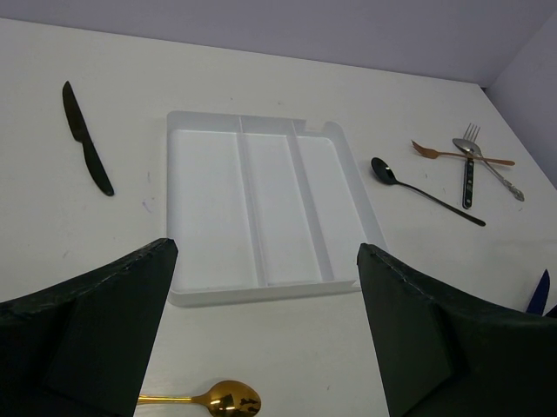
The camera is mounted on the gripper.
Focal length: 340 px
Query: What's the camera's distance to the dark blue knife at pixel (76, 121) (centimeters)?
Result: 45.1
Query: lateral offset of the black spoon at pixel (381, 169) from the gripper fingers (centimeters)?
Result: 16.2 right
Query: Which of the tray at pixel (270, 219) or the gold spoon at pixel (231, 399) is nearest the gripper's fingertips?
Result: gold spoon
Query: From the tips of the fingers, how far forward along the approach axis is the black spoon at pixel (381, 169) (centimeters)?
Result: 30.4
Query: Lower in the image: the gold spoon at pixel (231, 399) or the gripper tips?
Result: the gold spoon at pixel (231, 399)
